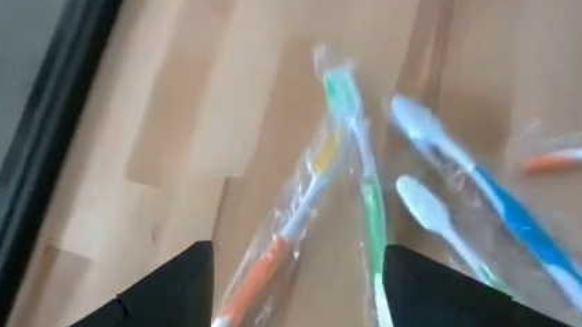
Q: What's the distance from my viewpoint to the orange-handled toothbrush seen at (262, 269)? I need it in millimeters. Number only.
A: 240
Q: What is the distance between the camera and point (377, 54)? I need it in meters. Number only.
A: 0.262
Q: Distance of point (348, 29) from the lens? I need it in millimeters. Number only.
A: 272
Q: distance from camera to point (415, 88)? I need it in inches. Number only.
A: 9.8
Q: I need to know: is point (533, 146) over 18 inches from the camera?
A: no
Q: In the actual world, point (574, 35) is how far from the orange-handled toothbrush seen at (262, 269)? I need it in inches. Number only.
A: 7.8
